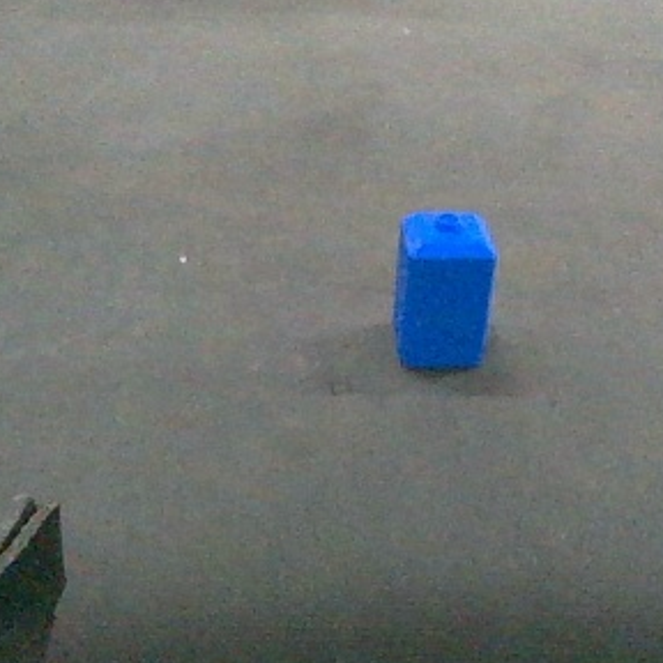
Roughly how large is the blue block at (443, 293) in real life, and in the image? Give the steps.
Actual size ≈ 8.6 cm
Opposite edges: (436, 369), (452, 211)
Apparent size = √((452 − 436)² + (369 − 211)²) = 159 px
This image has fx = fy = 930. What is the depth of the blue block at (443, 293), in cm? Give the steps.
Distance = focal length × actual size / apparent size = 930 × 8.6 / 159 = 50.3 cm
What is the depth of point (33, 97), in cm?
85.1
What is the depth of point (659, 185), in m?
0.749
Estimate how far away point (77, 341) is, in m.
0.510
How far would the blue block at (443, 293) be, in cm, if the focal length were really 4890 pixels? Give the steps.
Distance = focal length × actual size / apparent size = 4890 × 8.6 / 159 = 264.5 cm
